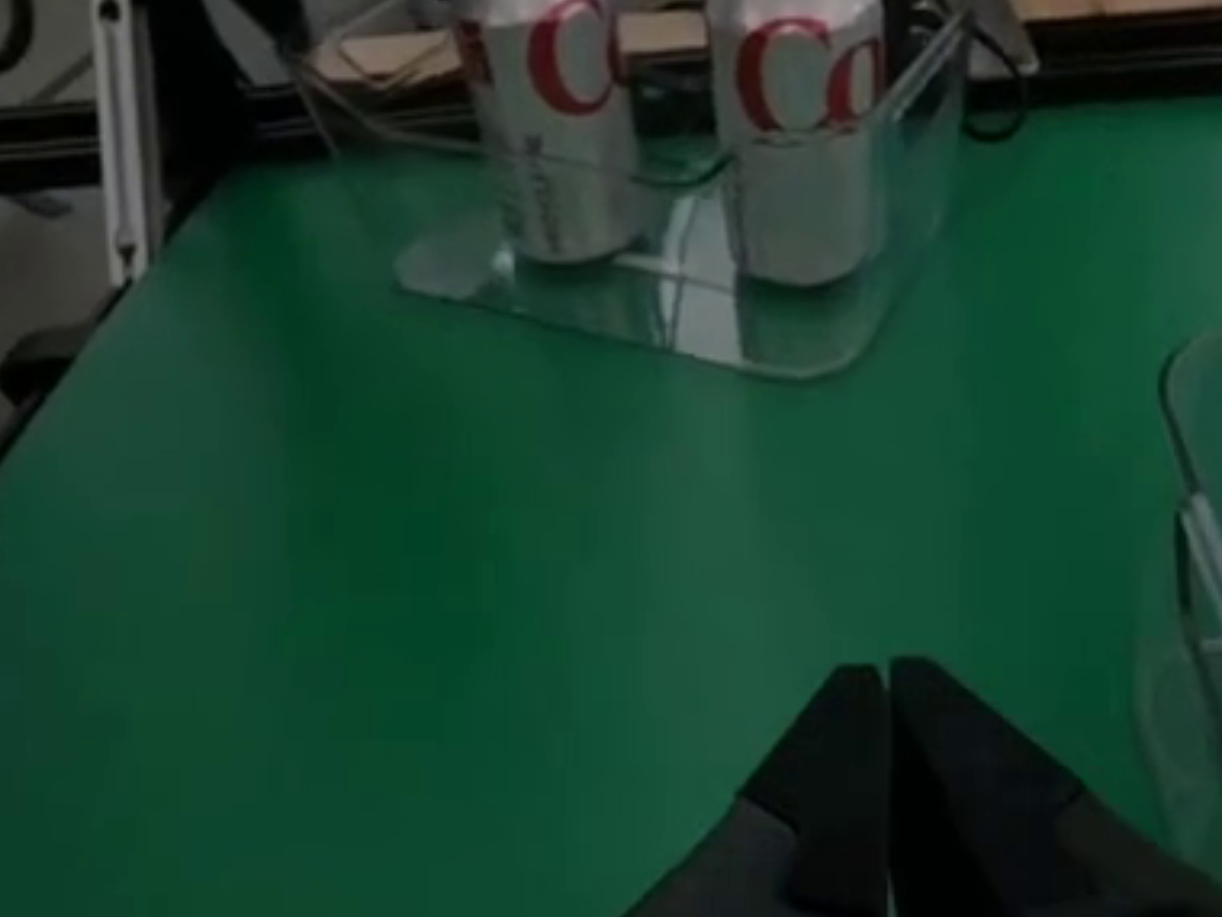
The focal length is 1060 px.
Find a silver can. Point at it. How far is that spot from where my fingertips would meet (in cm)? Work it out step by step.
Where the fingertips would meet: at (858, 710), depth ≈ 10.9 cm
Silver can: at (535, 17), depth ≈ 37.9 cm
Ahead = object depth - fingertip depth = 37.9 - 10.9 = 27.0 cm
Right of the fingertips ≈ -9.0 cm
Down from the fingertips ≈ -20.4 cm
Straight-line distance = sqrt(ahead^2 + right^2 + down^2) = sqrt(27.0^2 + (-9.0)^2 + (-20.4)^2) = 35.0 cm
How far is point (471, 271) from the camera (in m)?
0.479
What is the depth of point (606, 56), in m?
0.405
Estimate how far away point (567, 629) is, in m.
0.327
